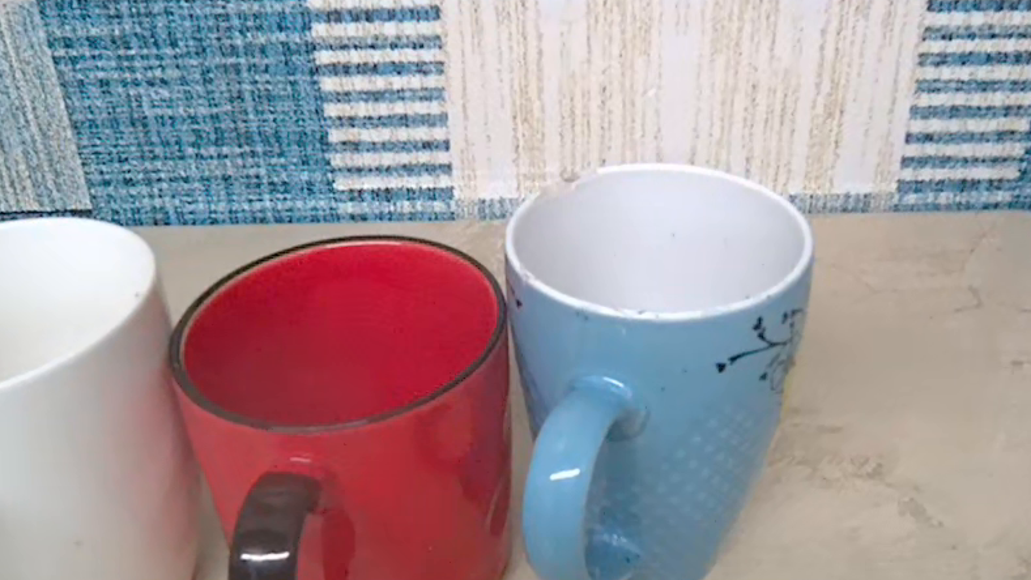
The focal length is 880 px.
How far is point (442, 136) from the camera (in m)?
0.493
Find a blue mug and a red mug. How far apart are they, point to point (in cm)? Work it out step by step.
Blue mug: pixel (663, 260), depth: about 27.3 cm
Red mug: pixel (340, 353), depth: about 28.4 cm
Difference across the image: about 10.6 cm
Depth difference = 28.4 - 27.3 = 1.1 cm
Straight-line distance = sqrt(difference across the image^2 + depth difference^2) = sqrt(10.6^2 + 1.1^2) = 10.7 cm
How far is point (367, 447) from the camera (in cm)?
20.4
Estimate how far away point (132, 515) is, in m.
0.226
